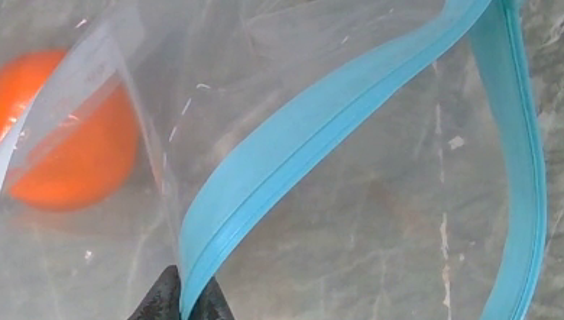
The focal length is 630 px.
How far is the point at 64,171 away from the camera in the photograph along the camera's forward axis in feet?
0.87

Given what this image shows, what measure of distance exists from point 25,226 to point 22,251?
14mm

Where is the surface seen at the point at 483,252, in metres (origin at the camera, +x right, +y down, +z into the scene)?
(0.106, 0.050, 0.341)

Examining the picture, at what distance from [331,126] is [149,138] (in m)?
0.22

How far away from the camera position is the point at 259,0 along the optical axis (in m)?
0.33

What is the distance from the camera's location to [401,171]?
33.8 centimetres

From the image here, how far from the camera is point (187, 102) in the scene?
12.91 inches

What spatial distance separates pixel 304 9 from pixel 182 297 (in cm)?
23.9

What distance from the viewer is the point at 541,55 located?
0.34 metres

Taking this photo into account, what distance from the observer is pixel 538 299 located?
1.129ft

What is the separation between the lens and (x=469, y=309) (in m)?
0.34

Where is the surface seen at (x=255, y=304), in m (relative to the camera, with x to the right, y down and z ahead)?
(-0.015, 0.079, 0.338)

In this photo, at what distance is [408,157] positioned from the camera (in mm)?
337

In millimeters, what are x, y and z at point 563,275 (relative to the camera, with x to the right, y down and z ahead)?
(148, 62, 343)

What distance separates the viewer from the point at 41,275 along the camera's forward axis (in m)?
0.33

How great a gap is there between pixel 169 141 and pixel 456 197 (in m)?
0.15

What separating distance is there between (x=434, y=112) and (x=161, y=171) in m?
0.15

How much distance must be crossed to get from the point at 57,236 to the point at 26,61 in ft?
0.33
